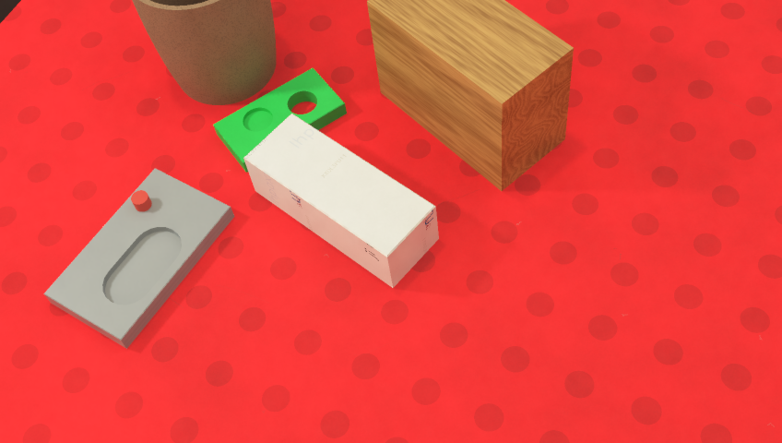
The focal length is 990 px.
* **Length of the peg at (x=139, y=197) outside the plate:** 8 mm
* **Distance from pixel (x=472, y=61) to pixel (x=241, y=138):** 170 mm
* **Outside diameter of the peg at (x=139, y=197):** 11 mm
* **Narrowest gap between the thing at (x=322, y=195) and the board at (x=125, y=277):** 22 mm
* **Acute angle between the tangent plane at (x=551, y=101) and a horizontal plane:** 90°
